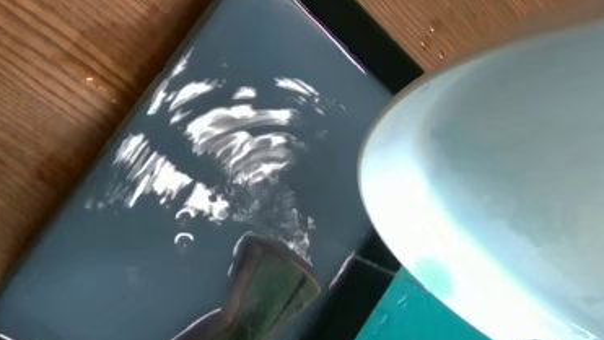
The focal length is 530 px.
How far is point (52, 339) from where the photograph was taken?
27.5cm

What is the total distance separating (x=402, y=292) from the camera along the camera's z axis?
14.74 inches

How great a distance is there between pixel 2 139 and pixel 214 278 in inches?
5.53

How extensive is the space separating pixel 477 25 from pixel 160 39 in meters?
0.229

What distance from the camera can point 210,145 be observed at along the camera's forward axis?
30.6cm

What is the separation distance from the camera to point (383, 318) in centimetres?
36.8

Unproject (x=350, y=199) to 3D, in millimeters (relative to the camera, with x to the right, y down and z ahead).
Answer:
(31, 19, 350)

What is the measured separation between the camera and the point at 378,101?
0.352 meters

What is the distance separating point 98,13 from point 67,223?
0.374 ft

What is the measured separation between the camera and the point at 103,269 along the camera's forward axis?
0.284 metres

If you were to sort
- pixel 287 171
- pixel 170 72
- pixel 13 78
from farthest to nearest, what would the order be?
pixel 287 171, pixel 170 72, pixel 13 78

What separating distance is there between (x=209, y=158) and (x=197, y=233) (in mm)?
44

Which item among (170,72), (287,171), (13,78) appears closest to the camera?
(13,78)

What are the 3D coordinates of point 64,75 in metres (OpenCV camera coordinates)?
(-0.126, -0.050, 0.271)

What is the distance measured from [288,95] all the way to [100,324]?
0.567 feet

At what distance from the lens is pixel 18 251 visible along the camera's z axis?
267mm

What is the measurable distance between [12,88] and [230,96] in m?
0.117

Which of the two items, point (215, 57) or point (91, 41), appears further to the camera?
point (215, 57)

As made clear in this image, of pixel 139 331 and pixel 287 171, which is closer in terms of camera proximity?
pixel 139 331

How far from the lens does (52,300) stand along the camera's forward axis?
27.3cm

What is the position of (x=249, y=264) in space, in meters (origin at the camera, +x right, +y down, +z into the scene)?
(-0.032, 0.057, 0.318)

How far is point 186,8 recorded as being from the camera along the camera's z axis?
29.7 centimetres
